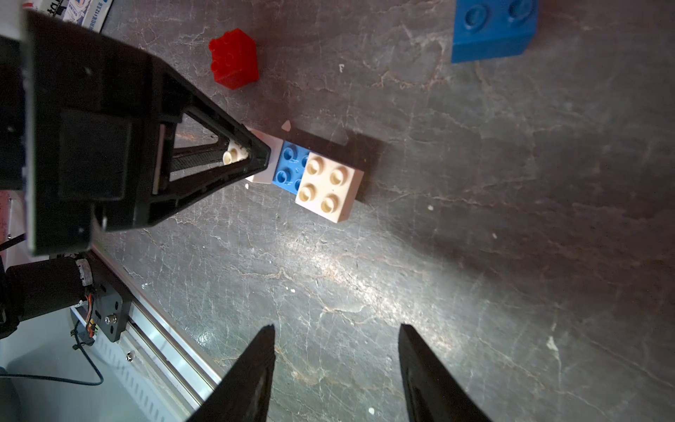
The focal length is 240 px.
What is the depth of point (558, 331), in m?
0.132
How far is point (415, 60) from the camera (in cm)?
15.4
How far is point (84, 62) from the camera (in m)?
0.065
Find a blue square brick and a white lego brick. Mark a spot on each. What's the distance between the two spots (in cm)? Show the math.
Blue square brick: at (495, 25), depth ~ 10.4 cm
White lego brick: at (329, 186), depth ~ 14.0 cm
Difference across the image ~ 9.7 cm
Depth difference = 14.0 - 10.4 = 3.6 cm
Distance = sqrt(difference across the image**2 + depth difference**2) = sqrt(9.7**2 + 3.6**2) = 10.3 cm
